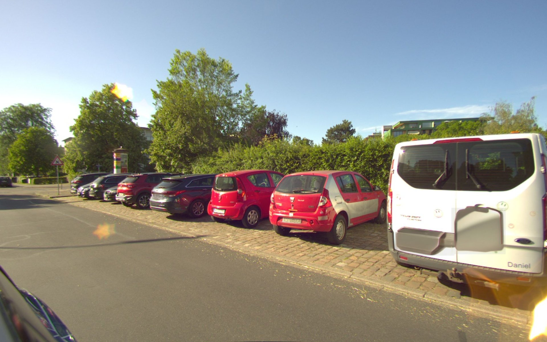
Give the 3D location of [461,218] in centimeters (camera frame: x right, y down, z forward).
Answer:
(223, 54, 330)

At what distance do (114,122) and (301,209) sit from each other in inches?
2083

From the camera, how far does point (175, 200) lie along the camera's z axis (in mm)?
9110

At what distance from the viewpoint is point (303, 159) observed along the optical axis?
13785 mm

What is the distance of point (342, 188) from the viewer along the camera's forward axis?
6.24 metres

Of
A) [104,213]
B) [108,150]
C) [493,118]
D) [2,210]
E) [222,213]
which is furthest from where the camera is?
[493,118]

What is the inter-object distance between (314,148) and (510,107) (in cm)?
5665

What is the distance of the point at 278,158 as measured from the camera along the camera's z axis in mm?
14550

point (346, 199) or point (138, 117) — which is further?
point (138, 117)

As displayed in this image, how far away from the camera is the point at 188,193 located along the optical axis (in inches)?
373

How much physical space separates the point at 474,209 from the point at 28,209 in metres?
17.9

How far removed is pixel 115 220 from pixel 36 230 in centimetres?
226

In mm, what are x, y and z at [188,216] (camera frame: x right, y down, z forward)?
(-2692, 1488, 9463)

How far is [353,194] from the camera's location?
6.52 meters

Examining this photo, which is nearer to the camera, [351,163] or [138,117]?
[351,163]

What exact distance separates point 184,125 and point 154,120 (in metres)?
5.31

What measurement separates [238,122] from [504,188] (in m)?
19.0

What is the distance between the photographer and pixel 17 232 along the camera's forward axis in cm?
796

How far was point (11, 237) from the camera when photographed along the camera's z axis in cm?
727

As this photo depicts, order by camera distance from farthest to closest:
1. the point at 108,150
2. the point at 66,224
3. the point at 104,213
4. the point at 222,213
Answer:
1. the point at 108,150
2. the point at 104,213
3. the point at 66,224
4. the point at 222,213

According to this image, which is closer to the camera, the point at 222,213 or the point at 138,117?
the point at 222,213

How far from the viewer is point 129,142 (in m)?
50.4

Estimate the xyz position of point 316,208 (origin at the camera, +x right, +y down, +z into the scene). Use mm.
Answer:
(943, 746, 5732)
